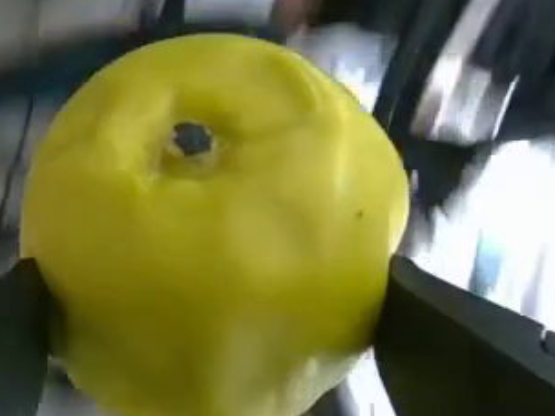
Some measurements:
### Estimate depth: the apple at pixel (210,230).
3.4 in.

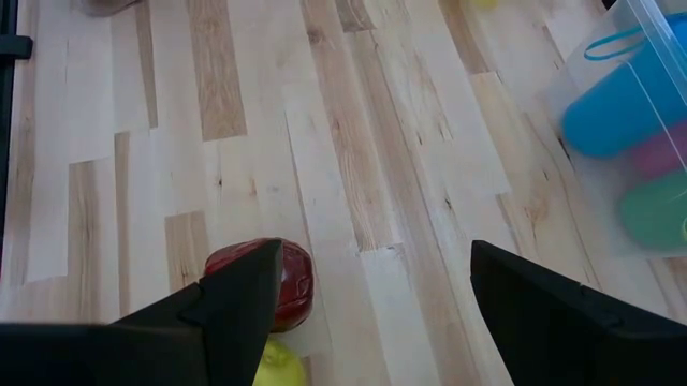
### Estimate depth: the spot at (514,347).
3.3 in.

